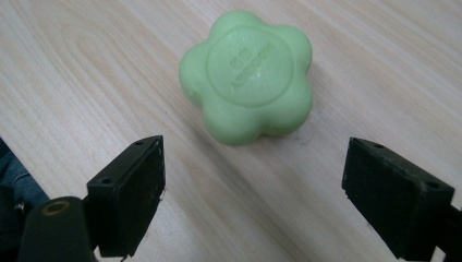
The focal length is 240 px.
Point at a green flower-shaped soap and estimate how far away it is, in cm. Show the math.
Location: (243, 70)
Opposite edges: (180, 79), (305, 76)
Size in pixels = √((305 − 180)² + (79 − 76)²) = 125 px
Physical size ≈ 5.7 cm
Depth = focal length × physical size ÷ size in pixels = 240 × 5.7 ÷ 125 = 10.9 cm
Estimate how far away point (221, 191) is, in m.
0.129
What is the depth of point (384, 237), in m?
0.072
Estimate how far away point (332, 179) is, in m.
0.129
